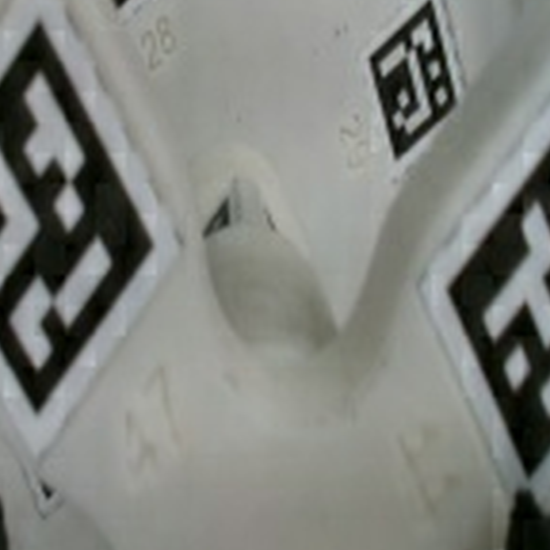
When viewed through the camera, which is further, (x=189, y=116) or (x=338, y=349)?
(x=189, y=116)

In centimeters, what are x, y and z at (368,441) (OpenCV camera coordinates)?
(1.2, 1.2, 7.9)

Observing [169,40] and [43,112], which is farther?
[169,40]

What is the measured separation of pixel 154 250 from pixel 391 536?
0.038m

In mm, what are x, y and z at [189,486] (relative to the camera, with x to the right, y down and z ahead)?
(-11, 15, 78)

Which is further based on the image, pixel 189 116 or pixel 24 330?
pixel 189 116

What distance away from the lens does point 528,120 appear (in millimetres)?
74

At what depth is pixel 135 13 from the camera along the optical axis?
170mm

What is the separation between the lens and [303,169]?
0.183 metres

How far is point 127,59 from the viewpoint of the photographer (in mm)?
70

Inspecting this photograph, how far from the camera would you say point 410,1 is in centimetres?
17.9

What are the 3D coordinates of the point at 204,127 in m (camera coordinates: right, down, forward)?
(-0.021, -0.025, 0.177)

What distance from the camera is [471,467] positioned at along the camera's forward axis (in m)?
0.081

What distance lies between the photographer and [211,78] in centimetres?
17.5

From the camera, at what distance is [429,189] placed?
0.258ft

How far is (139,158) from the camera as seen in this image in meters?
0.071

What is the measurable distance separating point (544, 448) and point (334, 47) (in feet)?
0.360

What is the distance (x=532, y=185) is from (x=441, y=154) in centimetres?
1.1

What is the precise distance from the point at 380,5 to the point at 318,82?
2.1cm
